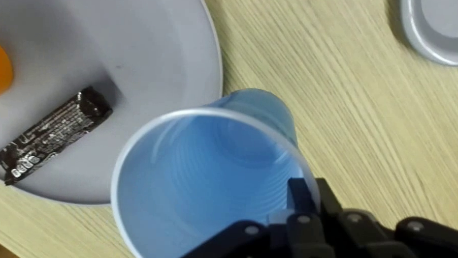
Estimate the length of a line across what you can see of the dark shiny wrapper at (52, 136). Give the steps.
Real size ≈ 3.1 cm
Endpoints: (40, 120), (62, 150)
Apparent size = √((62 - 40)² + (150 - 120)²) = 37 px
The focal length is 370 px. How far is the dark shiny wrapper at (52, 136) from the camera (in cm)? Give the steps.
Depth = focal length · real size / apparent size = 370 · 3.1 / 37 = 31.0 cm
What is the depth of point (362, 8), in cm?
29.6
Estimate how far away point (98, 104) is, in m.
0.311
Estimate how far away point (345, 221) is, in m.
0.125
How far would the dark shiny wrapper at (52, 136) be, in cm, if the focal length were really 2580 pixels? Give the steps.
Depth = focal length · real size / apparent size = 2580 · 3.1 / 37 = 216.2 cm
